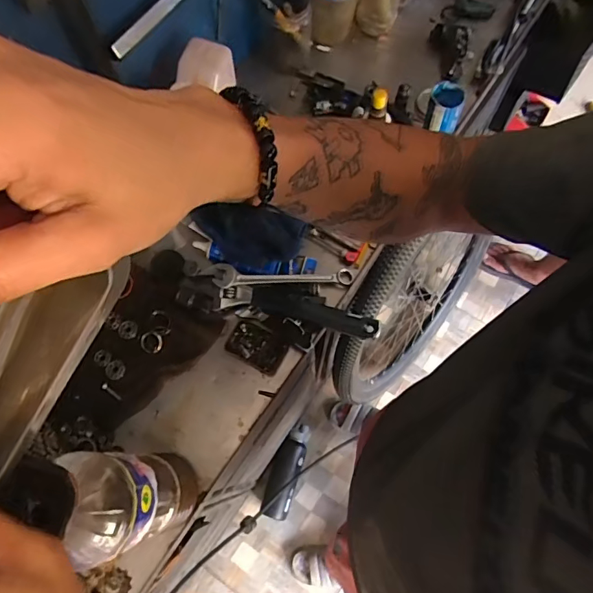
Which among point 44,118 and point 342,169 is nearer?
point 44,118

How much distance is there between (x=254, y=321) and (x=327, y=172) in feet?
1.568

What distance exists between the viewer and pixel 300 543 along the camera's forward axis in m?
1.398

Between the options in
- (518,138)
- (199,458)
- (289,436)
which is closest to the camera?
(518,138)

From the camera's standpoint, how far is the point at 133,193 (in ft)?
0.522

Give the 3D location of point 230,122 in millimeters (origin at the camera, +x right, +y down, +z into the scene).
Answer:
(-30, -78, 214)

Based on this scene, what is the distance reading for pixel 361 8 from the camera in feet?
2.960

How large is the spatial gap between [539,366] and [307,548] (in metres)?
1.355

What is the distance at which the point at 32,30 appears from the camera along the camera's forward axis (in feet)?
1.817

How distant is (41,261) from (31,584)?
0.140 metres

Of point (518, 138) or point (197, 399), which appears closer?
point (518, 138)

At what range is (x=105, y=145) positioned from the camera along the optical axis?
147 millimetres

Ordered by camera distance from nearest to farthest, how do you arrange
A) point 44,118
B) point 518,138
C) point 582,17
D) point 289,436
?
point 44,118, point 518,138, point 582,17, point 289,436

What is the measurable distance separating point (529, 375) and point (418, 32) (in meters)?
0.868

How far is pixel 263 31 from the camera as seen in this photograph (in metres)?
0.885

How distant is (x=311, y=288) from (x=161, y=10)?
441 millimetres

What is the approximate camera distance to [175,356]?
726 millimetres

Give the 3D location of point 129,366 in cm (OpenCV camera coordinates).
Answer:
(-26.2, 11.2, 69.9)

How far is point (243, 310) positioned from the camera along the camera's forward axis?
0.723 m

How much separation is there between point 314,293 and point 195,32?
449mm

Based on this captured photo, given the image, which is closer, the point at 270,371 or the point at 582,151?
the point at 582,151

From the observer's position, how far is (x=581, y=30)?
110.4 centimetres

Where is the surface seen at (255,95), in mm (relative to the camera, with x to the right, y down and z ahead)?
(-76, -370, 878)
